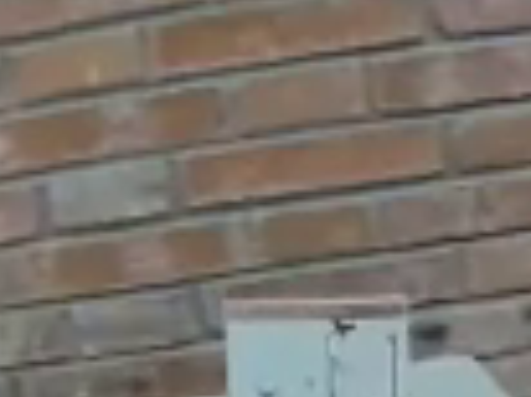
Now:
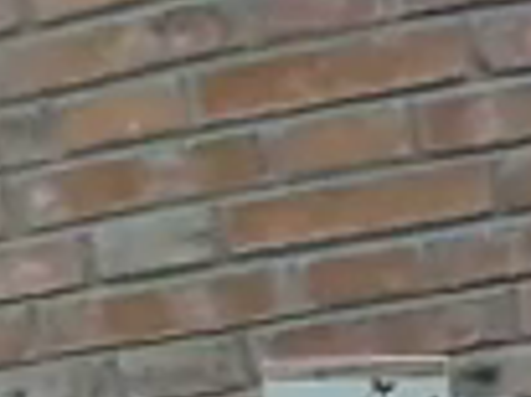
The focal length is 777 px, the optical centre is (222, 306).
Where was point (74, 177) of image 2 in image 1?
[30, 127]
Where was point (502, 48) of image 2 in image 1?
[458, 12]
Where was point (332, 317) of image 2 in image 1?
[283, 272]
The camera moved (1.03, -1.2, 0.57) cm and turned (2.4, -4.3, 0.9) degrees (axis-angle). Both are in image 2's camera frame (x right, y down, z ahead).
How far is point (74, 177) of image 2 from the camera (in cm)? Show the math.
Same point in image 1: (30, 127)
Lens distortion: too large to triangulate
Estimated depth ≈ 67.6 cm
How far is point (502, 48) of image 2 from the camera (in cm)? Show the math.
Same point in image 1: (458, 12)
Lens distortion: too large to triangulate
Estimated depth ≈ 62.0 cm
